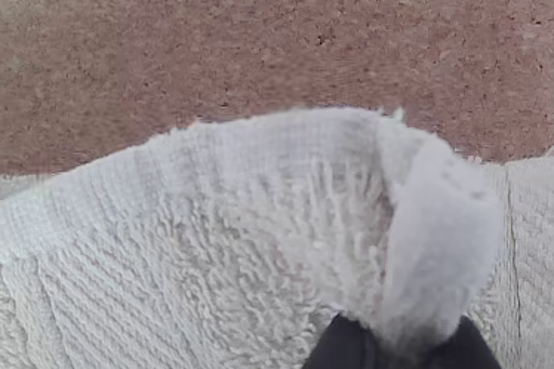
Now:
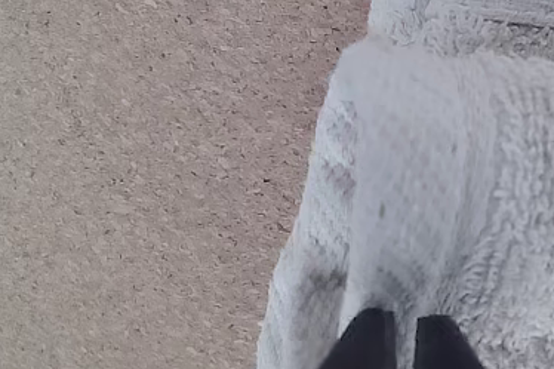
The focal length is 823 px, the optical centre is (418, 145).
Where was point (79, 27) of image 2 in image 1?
out of view
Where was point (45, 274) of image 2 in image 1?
out of view
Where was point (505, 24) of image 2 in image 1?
out of view
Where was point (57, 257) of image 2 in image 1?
out of view
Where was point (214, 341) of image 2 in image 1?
out of view
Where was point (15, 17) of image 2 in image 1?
out of view
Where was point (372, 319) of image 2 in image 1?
on the gripper
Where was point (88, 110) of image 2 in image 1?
out of view
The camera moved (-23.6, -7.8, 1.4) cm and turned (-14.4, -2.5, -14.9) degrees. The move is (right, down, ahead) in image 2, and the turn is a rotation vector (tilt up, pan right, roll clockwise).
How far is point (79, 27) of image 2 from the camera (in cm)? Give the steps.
Same point in image 1: out of view, so can't triangulate
Depth by eye ≈ 16.2 cm
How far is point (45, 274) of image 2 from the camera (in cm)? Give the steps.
Same point in image 1: out of view, so can't triangulate
Depth by eye ≈ 16.6 cm
